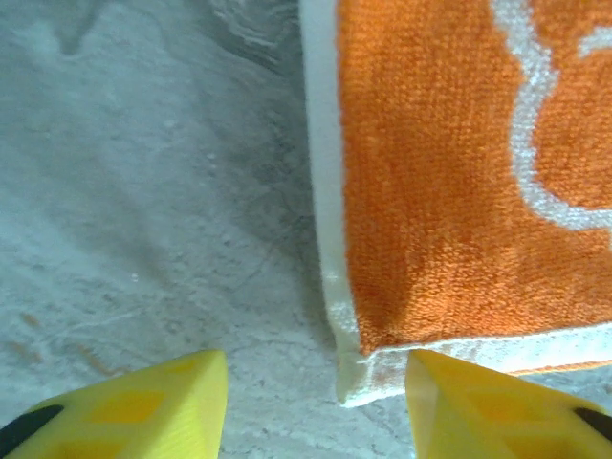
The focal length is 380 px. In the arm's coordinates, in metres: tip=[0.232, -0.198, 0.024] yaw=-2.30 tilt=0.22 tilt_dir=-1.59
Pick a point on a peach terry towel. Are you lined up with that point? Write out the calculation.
Peach terry towel: at (460, 115)
Where the gripper would land: (309, 346)
Offset right in the image ≈ 0.032 m
Offset up in the image ≈ 0.061 m
Image right, in the arm's axes = (cos(yaw), sin(yaw)) = (cos(-2.30), sin(-2.30)) = (-0.666, -0.746)
Image up, in the arm's axes = (-sin(yaw), cos(yaw)) = (0.746, -0.666)
Move = offset right × image right + offset up × image up = 0.032 × (-0.666, -0.746) + 0.061 × (0.746, -0.666) = (0.024, -0.064) m
Goal = tip + move = (0.232, -0.198) + (0.024, -0.064) = (0.256, -0.262) m
Length of the move = √(0.024² + (-0.064)²) = 0.068 m
Lined up (within 0.02 m)? 0.068 ≥ 0.02, so no
